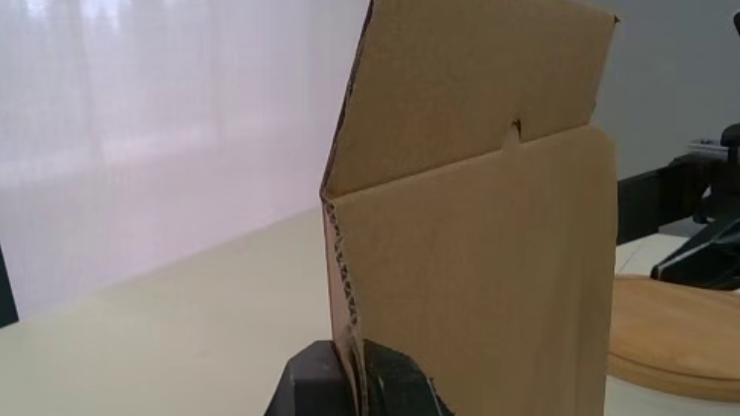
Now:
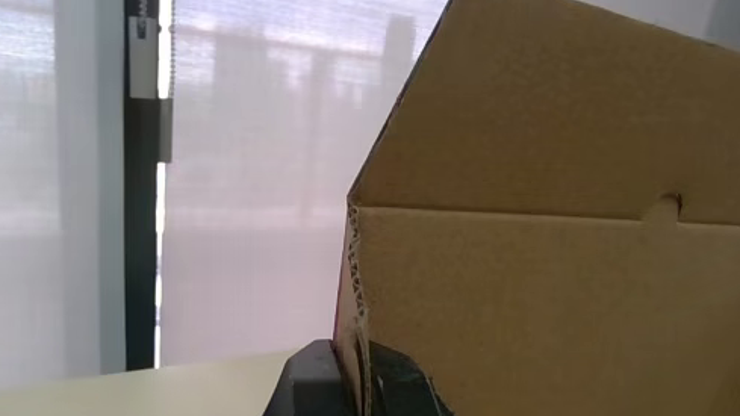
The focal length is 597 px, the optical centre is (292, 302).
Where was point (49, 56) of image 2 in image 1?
out of view
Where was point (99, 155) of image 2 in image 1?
out of view
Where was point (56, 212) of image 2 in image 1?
out of view
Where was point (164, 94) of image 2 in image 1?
out of view
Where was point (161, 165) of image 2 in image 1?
out of view
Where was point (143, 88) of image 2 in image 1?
out of view
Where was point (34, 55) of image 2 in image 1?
out of view
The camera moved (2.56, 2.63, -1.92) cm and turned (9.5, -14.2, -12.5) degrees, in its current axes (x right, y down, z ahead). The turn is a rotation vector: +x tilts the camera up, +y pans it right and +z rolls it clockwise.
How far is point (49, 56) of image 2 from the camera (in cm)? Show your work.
Match in image 1: out of view, so can't triangulate
Depth: about 61.0 cm
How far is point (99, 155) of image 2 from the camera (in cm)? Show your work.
Match in image 1: out of view, so can't triangulate
Depth: about 66.6 cm
